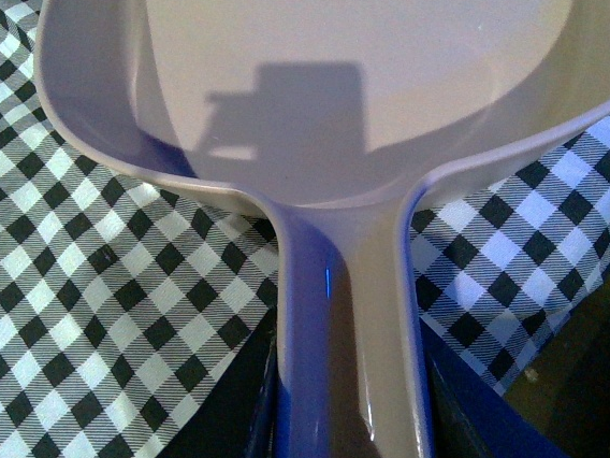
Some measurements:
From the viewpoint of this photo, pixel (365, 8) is 7 in away.
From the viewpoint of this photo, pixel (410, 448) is 3 in away.
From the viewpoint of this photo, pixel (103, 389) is 6 in away.
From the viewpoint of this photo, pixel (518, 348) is 6 in away.
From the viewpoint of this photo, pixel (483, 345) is 6 in away.
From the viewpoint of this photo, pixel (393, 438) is 3 in away.
